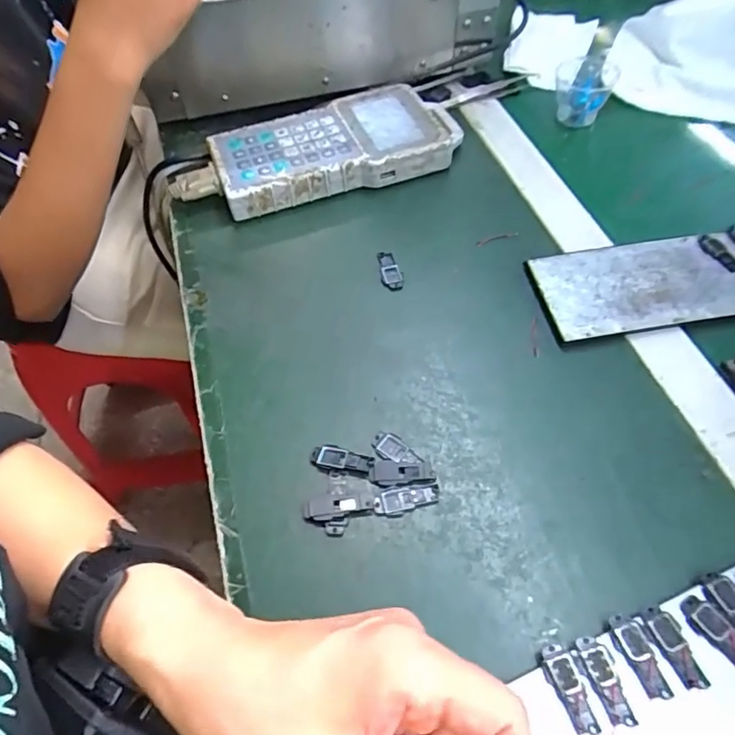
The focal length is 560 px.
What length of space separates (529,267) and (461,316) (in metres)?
0.07

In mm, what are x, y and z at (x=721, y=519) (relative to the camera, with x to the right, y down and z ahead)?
(206, 88, 324)

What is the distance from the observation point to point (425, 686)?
18.0 centimetres

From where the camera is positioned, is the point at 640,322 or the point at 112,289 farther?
the point at 112,289

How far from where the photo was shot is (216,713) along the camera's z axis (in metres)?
0.19

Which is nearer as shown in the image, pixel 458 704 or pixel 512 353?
pixel 458 704

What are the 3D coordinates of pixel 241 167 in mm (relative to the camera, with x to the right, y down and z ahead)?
(-109, -172, 478)

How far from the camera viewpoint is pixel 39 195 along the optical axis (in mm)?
473

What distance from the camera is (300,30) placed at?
495mm

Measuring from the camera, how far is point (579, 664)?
0.28 metres

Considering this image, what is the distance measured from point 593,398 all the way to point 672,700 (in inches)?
6.83

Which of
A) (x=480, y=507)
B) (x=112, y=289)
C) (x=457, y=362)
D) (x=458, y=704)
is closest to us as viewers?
(x=458, y=704)

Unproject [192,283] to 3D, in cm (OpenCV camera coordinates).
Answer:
(-13.9, -6.7, 44.3)

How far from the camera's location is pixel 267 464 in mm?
352

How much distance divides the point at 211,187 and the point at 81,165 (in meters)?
0.10

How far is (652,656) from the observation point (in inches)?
10.87

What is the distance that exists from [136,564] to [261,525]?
101 millimetres

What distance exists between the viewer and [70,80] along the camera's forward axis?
42.3 centimetres

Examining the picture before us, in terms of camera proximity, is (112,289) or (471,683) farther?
(112,289)

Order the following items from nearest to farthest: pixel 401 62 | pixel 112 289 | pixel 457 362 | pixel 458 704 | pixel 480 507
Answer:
pixel 458 704 < pixel 480 507 < pixel 457 362 < pixel 401 62 < pixel 112 289

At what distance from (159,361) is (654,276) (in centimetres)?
61.1

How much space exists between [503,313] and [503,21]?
17.91 inches

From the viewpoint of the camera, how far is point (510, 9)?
25.46 inches
